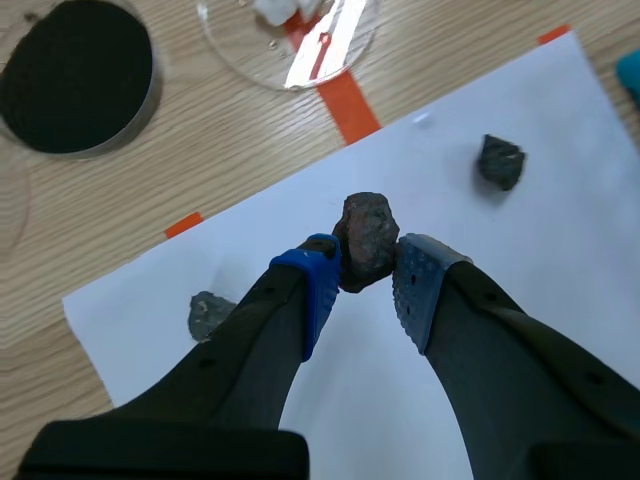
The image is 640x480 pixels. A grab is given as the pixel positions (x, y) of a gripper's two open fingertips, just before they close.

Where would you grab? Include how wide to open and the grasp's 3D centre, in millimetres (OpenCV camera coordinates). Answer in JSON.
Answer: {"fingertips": [[467, 123], [516, 209]], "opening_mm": 50, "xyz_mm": [85, -41, 198]}

